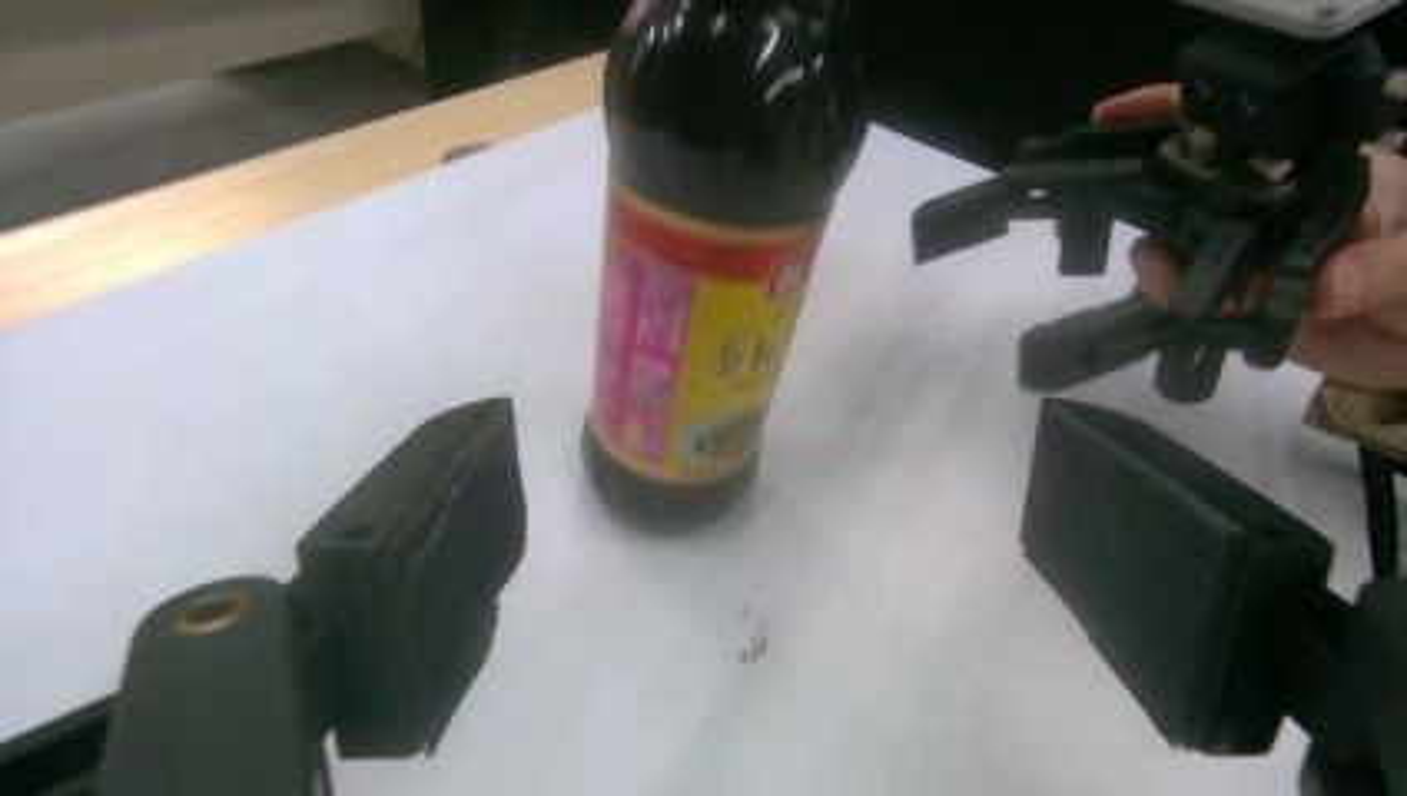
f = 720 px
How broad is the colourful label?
approx. 5.3 cm
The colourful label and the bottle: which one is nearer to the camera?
the bottle
